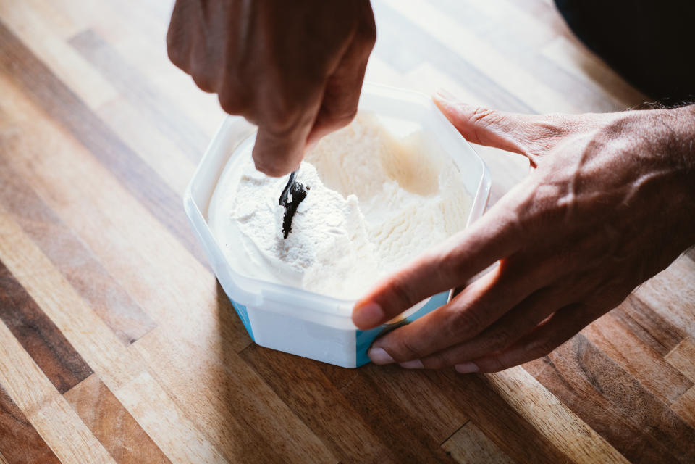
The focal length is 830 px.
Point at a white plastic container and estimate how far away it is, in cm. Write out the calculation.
Pixel: (300, 306)
Edges: (244, 323), (439, 112)
Size in the image = √((439 − 244)² + (323 − 112)²) = 287 px
Actual size ≈ 16.5 cm
Distance = focal length × actual size ÷ size in the image = 830 × 16.5 ÷ 287 = 47.7 cm
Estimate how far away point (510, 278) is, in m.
0.437
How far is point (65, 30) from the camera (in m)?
0.654
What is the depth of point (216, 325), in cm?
51.3
